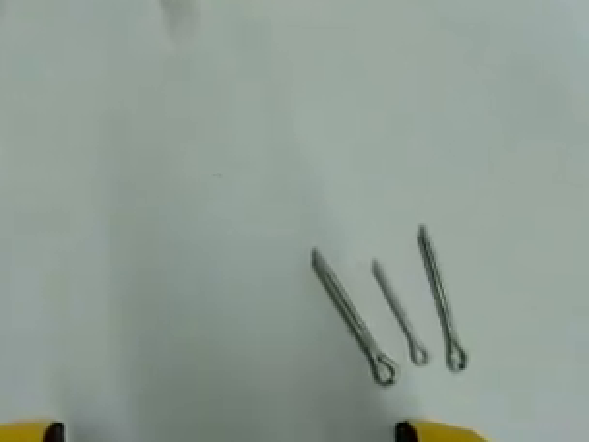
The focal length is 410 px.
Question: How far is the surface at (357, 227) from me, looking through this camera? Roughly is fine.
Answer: 148 millimeters

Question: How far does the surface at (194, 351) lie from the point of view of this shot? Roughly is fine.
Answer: 129 millimeters

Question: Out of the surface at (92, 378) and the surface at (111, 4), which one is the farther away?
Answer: the surface at (111, 4)

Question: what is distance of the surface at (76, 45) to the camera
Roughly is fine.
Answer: 185 millimeters

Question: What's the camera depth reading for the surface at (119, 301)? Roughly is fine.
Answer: 135 millimeters

